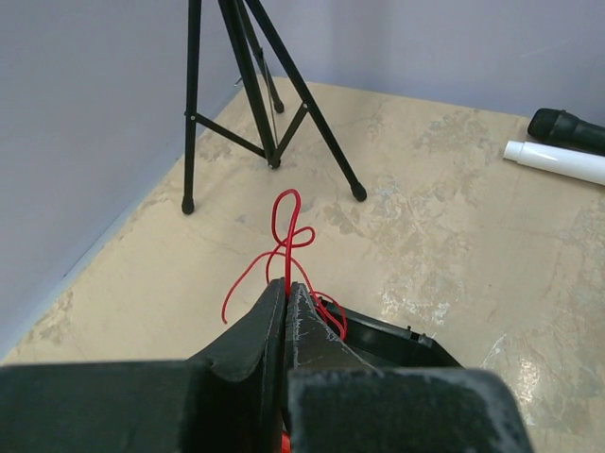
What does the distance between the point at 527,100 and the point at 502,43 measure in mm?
100

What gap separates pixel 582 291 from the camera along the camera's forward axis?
0.41 metres

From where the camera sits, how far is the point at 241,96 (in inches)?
28.59

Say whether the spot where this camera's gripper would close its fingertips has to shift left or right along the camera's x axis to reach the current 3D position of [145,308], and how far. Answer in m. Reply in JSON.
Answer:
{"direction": "left", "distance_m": 0.203}

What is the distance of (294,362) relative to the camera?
0.07 meters

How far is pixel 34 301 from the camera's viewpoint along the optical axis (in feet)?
1.65

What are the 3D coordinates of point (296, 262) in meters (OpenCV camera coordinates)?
(-0.016, 0.043, 0.478)

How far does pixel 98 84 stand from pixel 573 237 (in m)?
0.66

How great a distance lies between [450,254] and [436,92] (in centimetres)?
32.8

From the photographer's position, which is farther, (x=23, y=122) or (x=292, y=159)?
(x=292, y=159)

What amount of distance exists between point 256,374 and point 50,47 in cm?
56.0

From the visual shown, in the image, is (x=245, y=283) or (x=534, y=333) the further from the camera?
(x=245, y=283)

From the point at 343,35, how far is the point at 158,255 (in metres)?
0.48

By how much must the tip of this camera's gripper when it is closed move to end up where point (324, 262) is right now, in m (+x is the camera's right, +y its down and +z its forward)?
(0.029, 0.019, 0.328)

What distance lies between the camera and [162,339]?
445 millimetres

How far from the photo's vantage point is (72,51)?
0.48 meters

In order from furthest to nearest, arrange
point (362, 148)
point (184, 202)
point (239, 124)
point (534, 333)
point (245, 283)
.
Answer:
point (239, 124) > point (362, 148) > point (184, 202) > point (245, 283) > point (534, 333)

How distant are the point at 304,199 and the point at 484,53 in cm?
35.6

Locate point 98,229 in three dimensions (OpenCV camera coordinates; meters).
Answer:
(-0.326, 0.000, 0.568)

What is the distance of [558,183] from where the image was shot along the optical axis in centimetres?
49.4

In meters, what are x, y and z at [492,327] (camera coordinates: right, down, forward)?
(0.200, 0.106, 0.399)

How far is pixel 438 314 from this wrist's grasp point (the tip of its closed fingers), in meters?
0.32

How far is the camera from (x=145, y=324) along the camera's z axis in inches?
18.15

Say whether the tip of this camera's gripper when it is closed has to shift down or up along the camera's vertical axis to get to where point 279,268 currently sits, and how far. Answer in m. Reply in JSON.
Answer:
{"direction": "down", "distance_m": 0.026}

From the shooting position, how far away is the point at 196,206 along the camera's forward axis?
0.57 metres

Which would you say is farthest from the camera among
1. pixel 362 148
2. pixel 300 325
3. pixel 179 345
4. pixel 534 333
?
pixel 362 148

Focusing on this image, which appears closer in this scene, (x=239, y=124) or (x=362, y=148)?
(x=362, y=148)
